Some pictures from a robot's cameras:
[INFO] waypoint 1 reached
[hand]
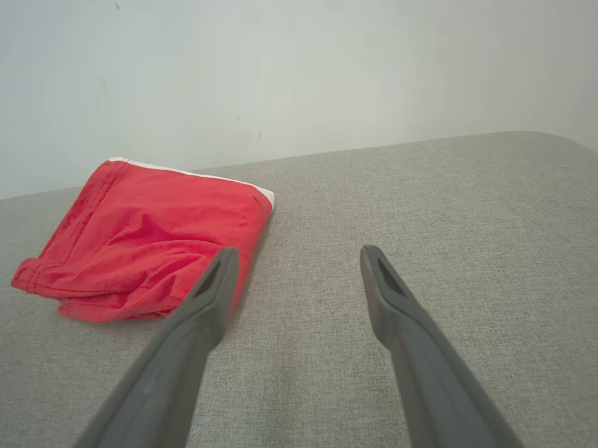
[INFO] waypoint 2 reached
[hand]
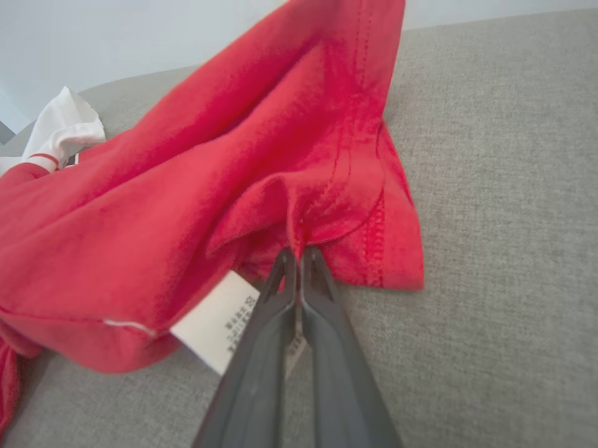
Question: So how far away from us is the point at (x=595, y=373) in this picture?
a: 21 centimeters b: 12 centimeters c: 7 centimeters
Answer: c

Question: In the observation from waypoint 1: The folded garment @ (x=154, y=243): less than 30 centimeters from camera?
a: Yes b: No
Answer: a

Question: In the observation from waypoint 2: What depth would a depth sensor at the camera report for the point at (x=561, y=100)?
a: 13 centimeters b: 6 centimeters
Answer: a

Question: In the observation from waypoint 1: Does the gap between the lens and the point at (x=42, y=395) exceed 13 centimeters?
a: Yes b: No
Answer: a

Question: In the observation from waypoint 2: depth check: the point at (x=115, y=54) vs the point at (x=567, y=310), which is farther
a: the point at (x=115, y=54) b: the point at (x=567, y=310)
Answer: a

